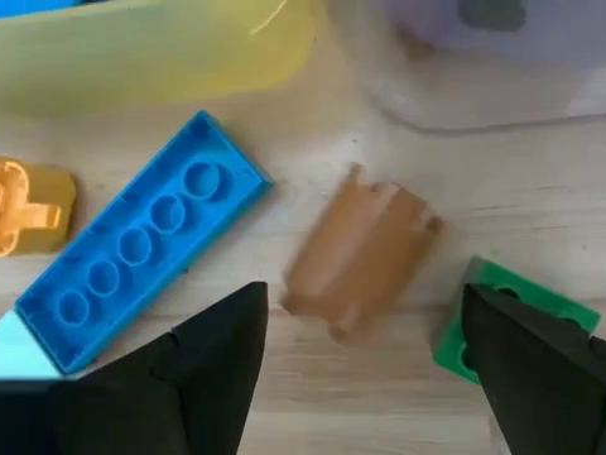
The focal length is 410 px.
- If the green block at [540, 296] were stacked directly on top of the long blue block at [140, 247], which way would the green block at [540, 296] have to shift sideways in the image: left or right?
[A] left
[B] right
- [A] left
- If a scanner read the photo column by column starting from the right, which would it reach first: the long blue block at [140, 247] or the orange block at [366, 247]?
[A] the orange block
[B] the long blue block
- [A] the orange block
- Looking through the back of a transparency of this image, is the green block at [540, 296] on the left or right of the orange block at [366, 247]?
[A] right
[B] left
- [B] left
